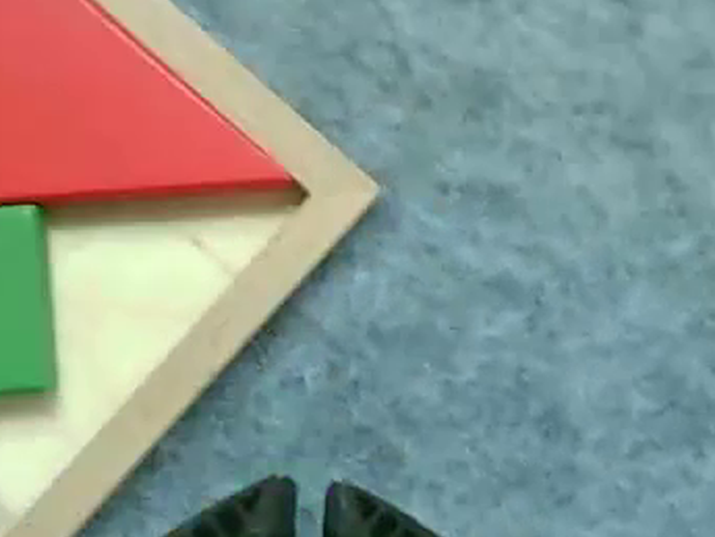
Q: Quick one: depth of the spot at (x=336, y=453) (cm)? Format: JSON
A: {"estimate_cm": 18.2}
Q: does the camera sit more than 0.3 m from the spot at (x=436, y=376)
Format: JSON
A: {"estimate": false}
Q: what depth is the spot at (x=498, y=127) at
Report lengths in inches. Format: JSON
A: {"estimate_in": 7.3}
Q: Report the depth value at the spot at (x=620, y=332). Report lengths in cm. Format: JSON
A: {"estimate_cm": 18.5}
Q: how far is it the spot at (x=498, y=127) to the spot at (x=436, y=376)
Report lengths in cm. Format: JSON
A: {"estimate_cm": 5.0}
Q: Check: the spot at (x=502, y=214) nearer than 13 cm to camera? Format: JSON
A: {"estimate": false}
